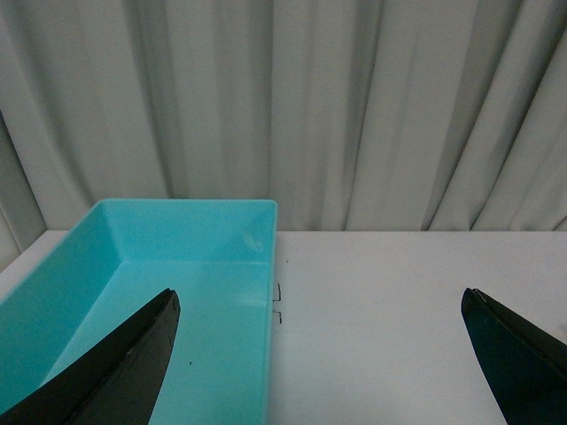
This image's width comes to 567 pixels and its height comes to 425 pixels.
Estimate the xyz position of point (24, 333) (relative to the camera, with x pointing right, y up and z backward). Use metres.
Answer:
(-0.247, -0.110, -0.334)

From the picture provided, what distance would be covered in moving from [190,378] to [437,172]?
441 millimetres

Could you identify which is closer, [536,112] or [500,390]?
[500,390]

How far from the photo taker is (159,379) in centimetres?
8.8

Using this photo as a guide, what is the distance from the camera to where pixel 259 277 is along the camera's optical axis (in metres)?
0.490

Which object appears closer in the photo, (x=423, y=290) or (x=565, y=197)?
(x=423, y=290)

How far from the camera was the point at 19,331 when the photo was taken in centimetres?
32.7

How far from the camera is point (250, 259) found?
0.516 meters

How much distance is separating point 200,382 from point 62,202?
1.279ft

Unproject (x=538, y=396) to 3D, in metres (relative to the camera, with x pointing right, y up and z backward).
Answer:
(0.055, -0.038, -0.075)

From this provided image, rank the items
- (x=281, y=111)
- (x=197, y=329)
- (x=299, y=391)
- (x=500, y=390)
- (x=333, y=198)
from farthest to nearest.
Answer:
(x=333, y=198), (x=281, y=111), (x=197, y=329), (x=299, y=391), (x=500, y=390)

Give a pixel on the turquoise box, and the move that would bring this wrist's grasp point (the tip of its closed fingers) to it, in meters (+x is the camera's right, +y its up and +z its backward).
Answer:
(134, 293), offset (-0.205, -0.078, -0.360)

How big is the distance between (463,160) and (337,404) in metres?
0.384

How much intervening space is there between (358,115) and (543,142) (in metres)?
0.268

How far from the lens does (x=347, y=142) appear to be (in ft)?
1.675

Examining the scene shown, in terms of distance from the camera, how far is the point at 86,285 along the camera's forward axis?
433mm

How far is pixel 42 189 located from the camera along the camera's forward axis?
54.6 centimetres

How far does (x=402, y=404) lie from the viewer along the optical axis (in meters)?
0.342
